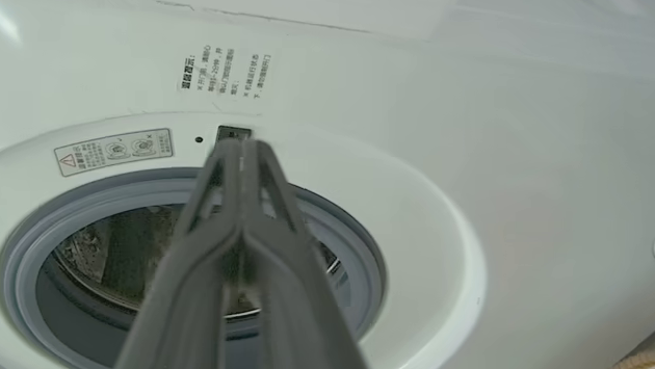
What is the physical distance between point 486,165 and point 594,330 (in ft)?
0.94

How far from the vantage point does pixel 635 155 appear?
38.1 centimetres

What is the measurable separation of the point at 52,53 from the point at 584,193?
0.37m

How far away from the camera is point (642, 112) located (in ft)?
1.16

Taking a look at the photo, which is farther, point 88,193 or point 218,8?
point 88,193

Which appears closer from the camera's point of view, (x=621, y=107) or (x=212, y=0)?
(x=212, y=0)

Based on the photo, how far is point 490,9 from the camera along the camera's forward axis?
0.35 m

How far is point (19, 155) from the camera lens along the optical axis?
31.5 centimetres

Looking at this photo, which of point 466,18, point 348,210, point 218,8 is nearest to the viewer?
point 218,8

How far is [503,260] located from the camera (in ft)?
1.46

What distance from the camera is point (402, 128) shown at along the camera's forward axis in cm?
32.8

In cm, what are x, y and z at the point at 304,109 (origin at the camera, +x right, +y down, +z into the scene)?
(-1.4, -4.5, 30.5)

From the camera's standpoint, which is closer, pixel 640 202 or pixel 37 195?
pixel 37 195

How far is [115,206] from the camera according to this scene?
362 millimetres

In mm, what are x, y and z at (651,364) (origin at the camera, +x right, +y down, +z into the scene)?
(238, 132, 436)

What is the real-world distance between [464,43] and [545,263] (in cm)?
23.1

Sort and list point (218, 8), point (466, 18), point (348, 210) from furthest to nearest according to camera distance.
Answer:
1. point (348, 210)
2. point (466, 18)
3. point (218, 8)

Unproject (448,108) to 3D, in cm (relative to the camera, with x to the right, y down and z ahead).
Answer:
(7.2, -4.7, 32.3)

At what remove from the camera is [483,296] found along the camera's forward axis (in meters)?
0.48

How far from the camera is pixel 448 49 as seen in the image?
29.6 cm

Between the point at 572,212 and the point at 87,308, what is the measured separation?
0.48 metres

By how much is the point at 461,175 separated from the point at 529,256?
12.3 cm

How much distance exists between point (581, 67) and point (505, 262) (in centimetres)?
18.1
